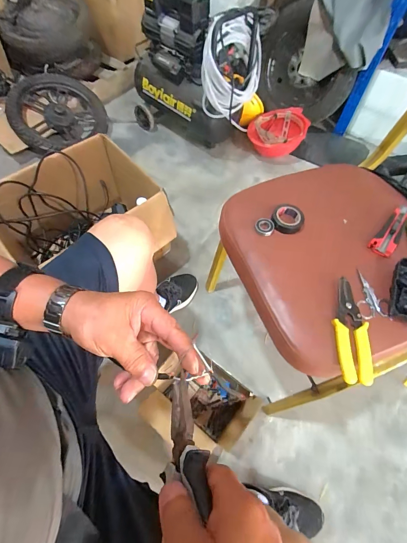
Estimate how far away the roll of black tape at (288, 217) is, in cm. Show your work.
Edges: (271, 219), (304, 219)
Real size ≈ 6.2 cm
Apparent size = 304 − 271 = 33 px
Focal length ≈ 290 px
Distance = focal length × real size ÷ apparent size = 290 × 6.2 ÷ 33 = 54.5 cm
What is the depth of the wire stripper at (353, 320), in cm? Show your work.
Edges: (343, 277), (360, 383)
Real size ≈ 16.3 cm
Apparent size = √((360 − 343)² + (383 − 277)²) = 107 px
Distance = focal length × real size ÷ apparent size = 290 × 16.3 ÷ 107 = 44.2 cm
